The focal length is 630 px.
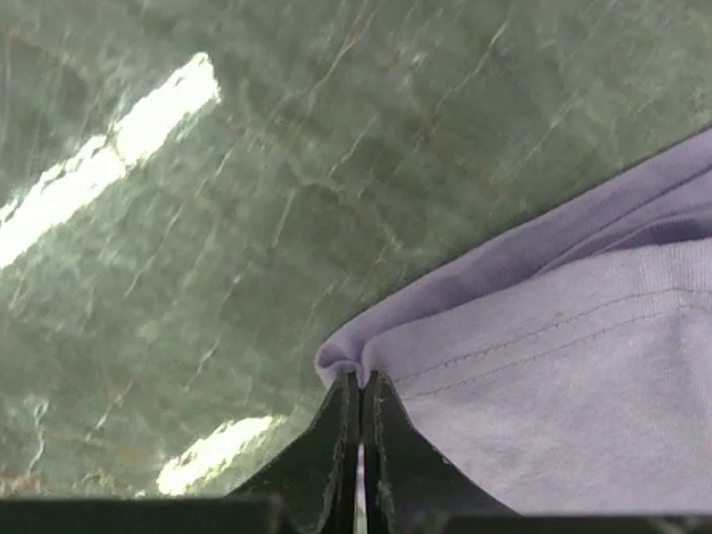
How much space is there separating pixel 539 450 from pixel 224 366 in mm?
86

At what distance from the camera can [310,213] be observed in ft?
0.463

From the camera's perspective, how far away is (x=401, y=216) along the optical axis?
0.143 meters

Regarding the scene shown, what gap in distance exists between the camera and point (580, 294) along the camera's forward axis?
15.1 cm

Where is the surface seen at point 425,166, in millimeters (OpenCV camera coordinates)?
(15, -22, 141)

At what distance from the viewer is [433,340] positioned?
15.3 centimetres

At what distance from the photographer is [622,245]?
149 mm

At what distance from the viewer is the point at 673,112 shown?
143mm

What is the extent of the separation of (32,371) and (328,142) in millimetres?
86

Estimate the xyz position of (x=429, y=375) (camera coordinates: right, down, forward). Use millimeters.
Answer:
(18, 27, 154)

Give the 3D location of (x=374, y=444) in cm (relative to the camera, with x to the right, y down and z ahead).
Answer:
(0.3, 2.8, 9.8)

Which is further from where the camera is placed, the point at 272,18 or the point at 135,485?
the point at 135,485

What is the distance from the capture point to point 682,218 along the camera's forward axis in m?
0.149

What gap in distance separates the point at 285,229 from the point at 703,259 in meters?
0.102

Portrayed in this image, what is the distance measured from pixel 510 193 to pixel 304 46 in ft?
0.182

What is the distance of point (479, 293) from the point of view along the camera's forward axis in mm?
150

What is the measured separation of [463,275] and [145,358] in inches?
3.04

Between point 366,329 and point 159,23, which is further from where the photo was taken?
point 366,329

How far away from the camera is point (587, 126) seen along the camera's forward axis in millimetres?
142

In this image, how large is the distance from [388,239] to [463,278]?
21 millimetres
